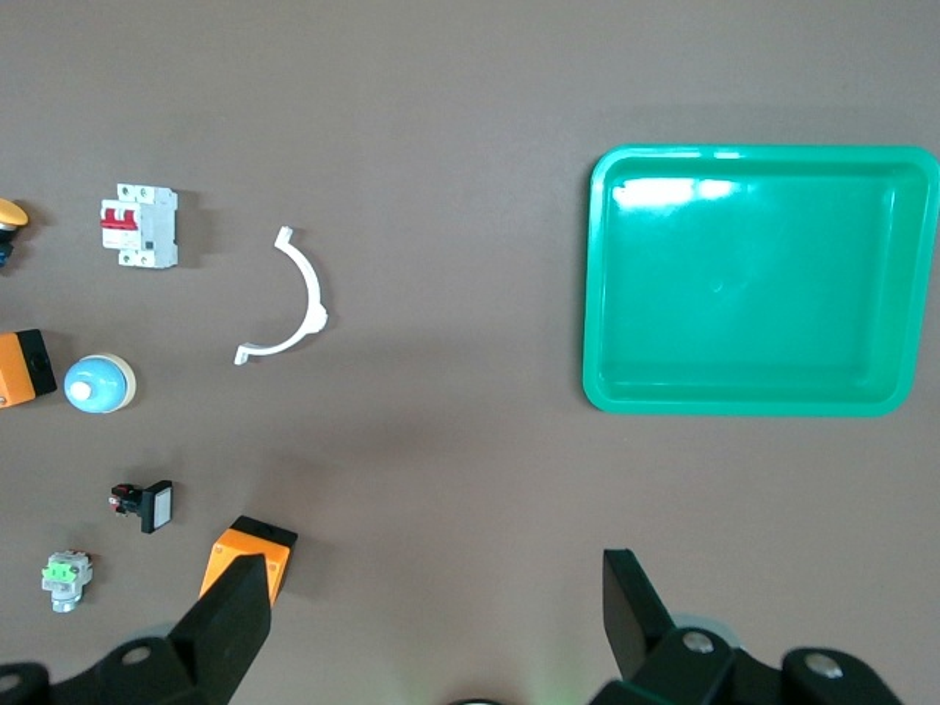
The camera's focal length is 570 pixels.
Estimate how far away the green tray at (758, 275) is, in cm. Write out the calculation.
Real size ≈ 26.4 cm
Edges: (759, 413), (763, 146)
Apparent size = sqrt((763 - 759)^2 + (413 - 146)^2) = 267 px
Depth = focal length * real size / apparent size = 570 * 26.4 / 267 = 56.4 cm
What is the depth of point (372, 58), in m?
0.552
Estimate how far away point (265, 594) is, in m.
0.145
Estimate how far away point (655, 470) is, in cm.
62.1
